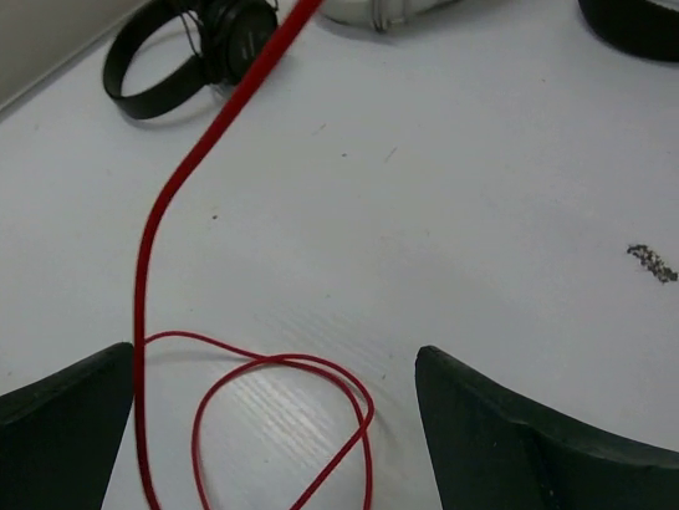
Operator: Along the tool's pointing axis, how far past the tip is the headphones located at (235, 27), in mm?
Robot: 327 millimeters.
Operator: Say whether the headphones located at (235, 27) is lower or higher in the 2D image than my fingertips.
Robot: Higher.
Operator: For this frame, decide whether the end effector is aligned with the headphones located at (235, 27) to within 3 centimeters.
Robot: No.
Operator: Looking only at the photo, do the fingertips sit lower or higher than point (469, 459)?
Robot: Higher.
